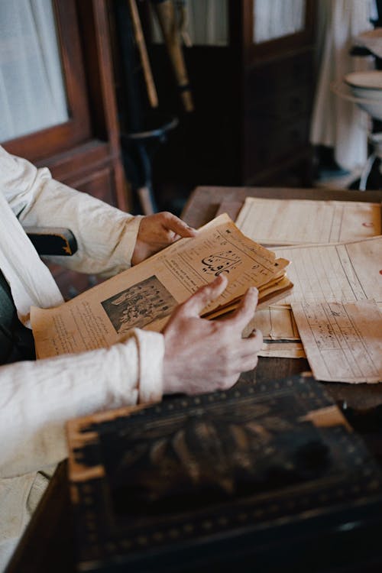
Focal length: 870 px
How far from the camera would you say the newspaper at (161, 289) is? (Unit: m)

About 1.22 m.

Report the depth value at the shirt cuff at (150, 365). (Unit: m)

About 1.01 m.

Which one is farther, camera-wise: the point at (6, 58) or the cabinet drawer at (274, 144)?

The cabinet drawer at (274, 144).

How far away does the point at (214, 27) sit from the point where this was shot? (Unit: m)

About 2.92 m.

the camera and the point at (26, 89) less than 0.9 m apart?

No.

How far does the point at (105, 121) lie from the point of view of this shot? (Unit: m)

About 2.27 m.

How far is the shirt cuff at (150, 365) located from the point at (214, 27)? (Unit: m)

About 2.14 m.

